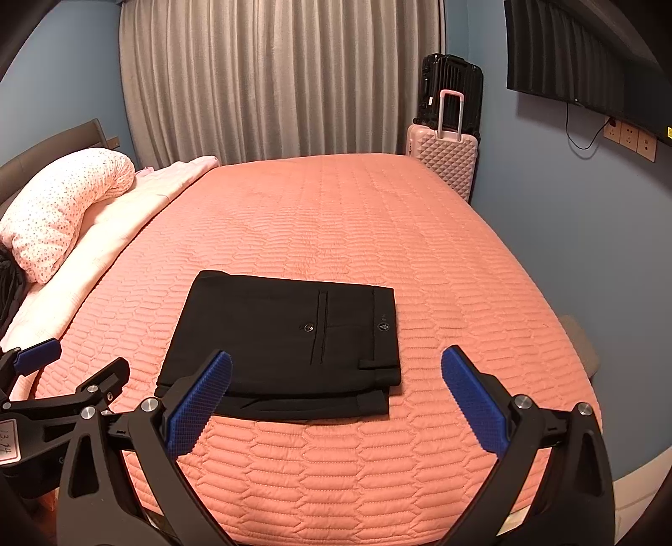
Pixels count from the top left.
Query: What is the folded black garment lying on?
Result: It is lying on the quilted cover of the bed.
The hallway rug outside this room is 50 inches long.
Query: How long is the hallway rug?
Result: The hallway rug is 50 inches long.
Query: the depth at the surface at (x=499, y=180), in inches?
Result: 43.3 in
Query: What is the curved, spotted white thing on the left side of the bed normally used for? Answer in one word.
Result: Cushioning
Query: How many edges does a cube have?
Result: A cube has 12 edges.
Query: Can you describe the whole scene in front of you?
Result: I see a bedroom with blue walls and closed grey curtains, where a bed with a quilted salmon-pink cover fills most of the view. A folded black garment lies on the bed between blue-padded gripper fingers. There are pillows to the left, suitcases in the far right corner and a screen on the right wall.
